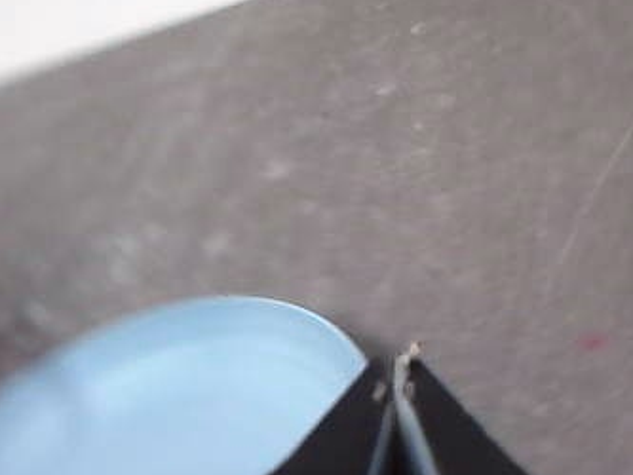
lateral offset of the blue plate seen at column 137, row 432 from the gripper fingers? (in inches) Left: 4.0 inches
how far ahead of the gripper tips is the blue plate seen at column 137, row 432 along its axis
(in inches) 6.6 inches
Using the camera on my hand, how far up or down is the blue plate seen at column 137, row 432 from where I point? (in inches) Down: 5.1 inches
